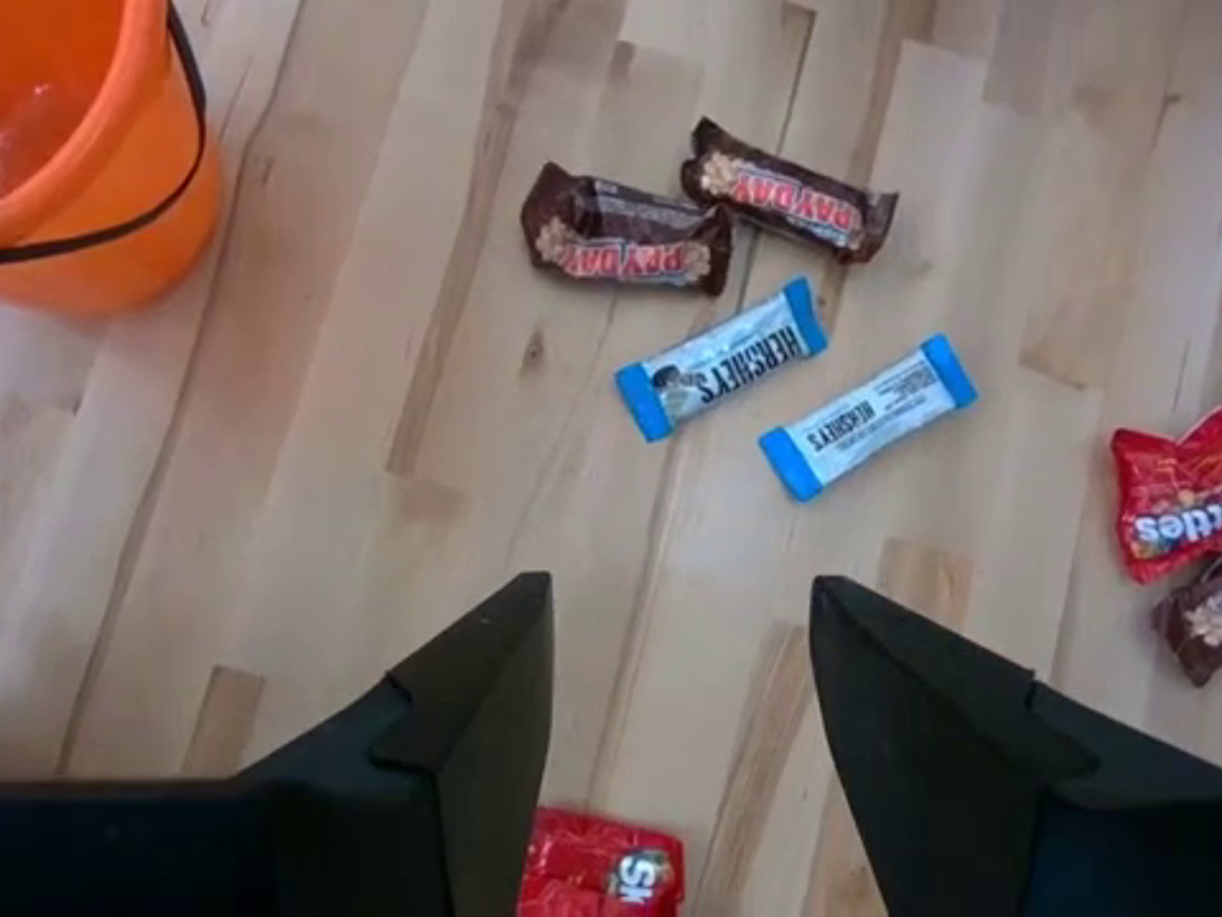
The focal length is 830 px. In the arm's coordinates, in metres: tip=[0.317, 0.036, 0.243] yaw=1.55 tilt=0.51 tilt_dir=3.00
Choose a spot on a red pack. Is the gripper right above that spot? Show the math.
Red pack: at (1205, 492)
Where the gripper would land: (598, 604)
Error right in the image ≈ 0.264 m
Error up in the image ≈ 0.047 m
Image right, in the arm's axes = (cos(yaw), sin(yaw)) = (cos(1.55), sin(1.55)) = (0.021, 1.000)
Image up, in the arm's axes = (-sin(yaw), cos(yaw)) = (-1.000, 0.021)
Move = error right * image right + error up * image up = 0.264 * (0.021, 1.000) + 0.047 * (-1.000, 0.021) = (-0.041, 0.265) m
New position = tip + move = (0.317, 0.036) + (-0.041, 0.265) = (0.276, 0.301) m
Length of the move = sqrt((-0.041)^2 + 0.265^2) = 0.268 m
Lined up (within 0.02 m)? 0.268 >= 0.02, so no
